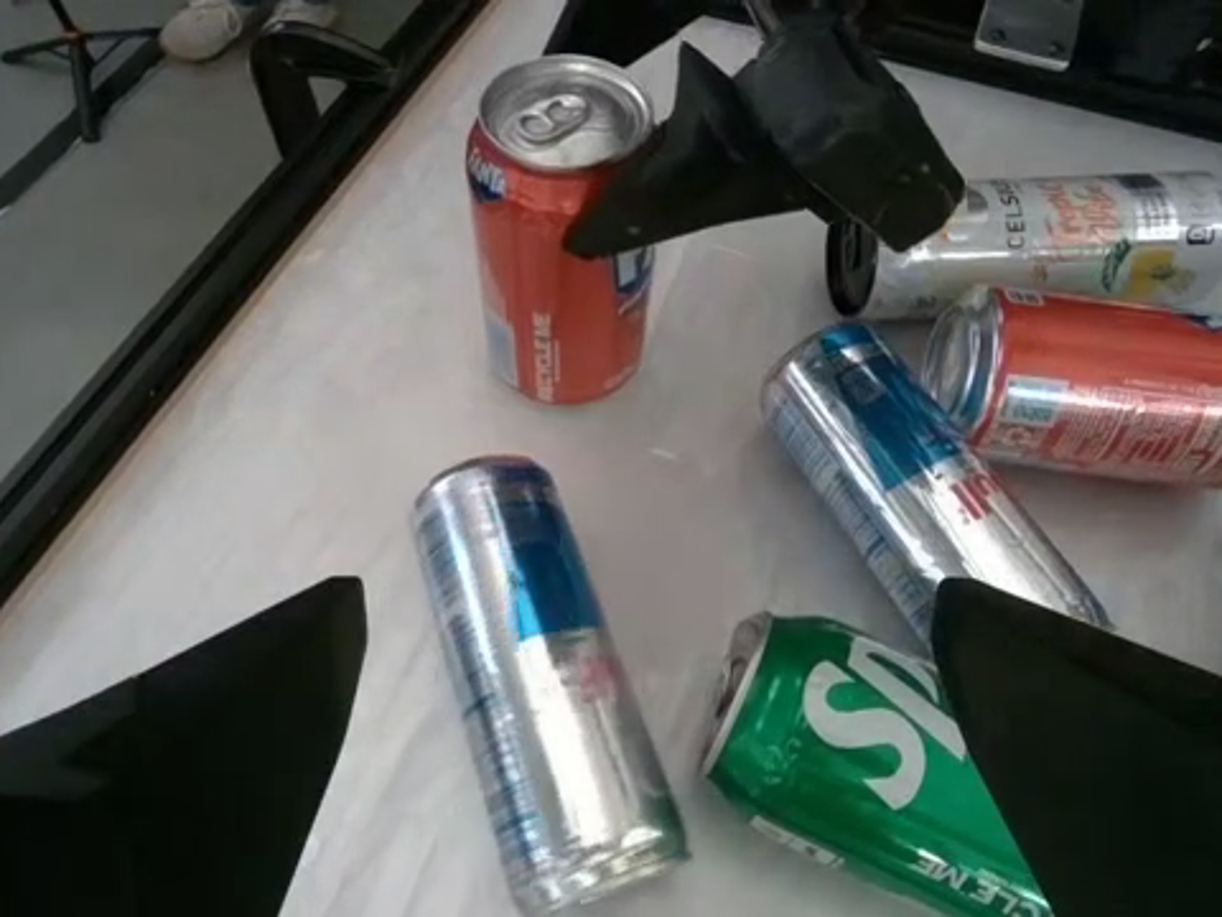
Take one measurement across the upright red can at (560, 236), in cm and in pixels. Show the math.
Physical size ~ 12.5 cm
Opposite edges: (557, 57), (563, 403)
Size in the image = sqrt((563 - 557)**2 + (403 - 57)**2) = 346 px
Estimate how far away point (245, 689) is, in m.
0.075
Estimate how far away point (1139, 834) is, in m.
0.072
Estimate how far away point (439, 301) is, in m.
0.371
